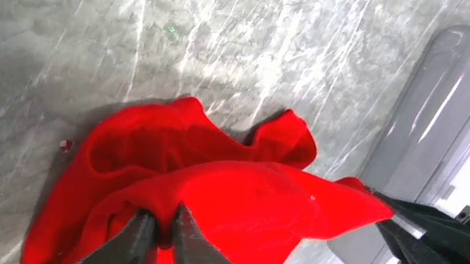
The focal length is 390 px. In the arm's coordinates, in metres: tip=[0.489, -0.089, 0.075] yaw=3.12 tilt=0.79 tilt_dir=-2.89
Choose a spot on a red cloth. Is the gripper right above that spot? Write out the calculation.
Red cloth: pixel (155, 157)
Where the gripper would land: (90, 151)
Offset right in the image ≈ 0.032 m
Offset up in the image ≈ -0.017 m
Image right, in the arm's axes = (cos(yaw), sin(yaw)) = (cos(3.12), sin(3.12)) = (-1.000, 0.022)
Image up, in the arm's axes = (-sin(yaw), cos(yaw)) = (-0.022, -1.000)
Move = offset right × image right + offset up × image up = 0.032 × (-1.000, 0.022) + (-0.017) × (-0.022, -1.000) = (-0.032, 0.018) m
Goal = tip + move = (0.489, -0.089) + (-0.032, 0.018) = (0.457, -0.071) m
Distance to move = √((-0.032)² + 0.018²) = 0.037 m
Lined up (within 0.02 m)? 0.037 ≥ 0.02, so no
